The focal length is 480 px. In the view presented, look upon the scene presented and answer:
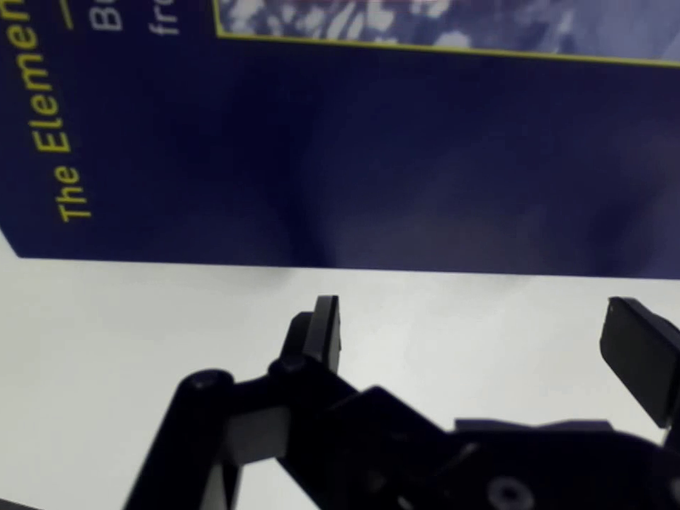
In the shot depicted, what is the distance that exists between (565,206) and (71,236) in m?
0.141

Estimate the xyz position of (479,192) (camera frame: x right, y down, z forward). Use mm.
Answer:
(39, -17, 131)

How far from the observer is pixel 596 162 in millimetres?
124

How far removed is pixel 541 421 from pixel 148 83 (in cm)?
21.4

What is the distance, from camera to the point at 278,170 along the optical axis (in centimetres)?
12.9

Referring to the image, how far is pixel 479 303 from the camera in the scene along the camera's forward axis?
0.584 feet

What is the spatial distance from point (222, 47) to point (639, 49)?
0.308 feet

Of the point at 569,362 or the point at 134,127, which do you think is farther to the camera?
the point at 569,362

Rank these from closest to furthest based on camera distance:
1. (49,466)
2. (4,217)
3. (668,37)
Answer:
(668,37)
(4,217)
(49,466)

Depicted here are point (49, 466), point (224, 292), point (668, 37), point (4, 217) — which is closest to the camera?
point (668, 37)

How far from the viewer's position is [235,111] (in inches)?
4.70

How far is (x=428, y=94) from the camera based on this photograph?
4.51 inches

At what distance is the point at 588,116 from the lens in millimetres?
116

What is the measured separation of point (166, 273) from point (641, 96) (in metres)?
0.153

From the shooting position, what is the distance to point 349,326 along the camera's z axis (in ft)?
0.618

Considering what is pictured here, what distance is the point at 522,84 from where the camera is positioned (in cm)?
11.2

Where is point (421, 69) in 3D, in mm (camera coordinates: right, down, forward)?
(19, -43, 111)

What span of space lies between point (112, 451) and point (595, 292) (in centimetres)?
23.4

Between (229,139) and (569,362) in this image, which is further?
(569,362)

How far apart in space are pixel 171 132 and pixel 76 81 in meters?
0.023

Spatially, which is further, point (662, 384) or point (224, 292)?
point (224, 292)

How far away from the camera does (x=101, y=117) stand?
0.401ft

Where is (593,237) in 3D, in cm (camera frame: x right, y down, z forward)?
(7.6, -0.5, 13.9)
